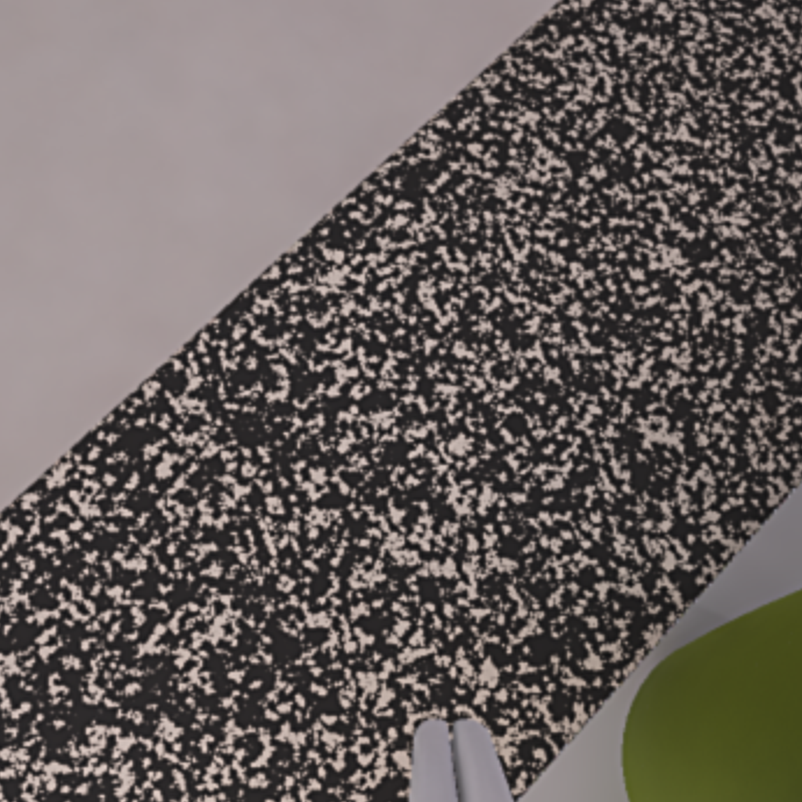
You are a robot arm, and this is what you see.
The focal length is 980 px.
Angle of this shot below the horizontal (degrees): 66
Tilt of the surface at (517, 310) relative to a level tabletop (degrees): 0
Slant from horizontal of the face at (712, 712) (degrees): 88
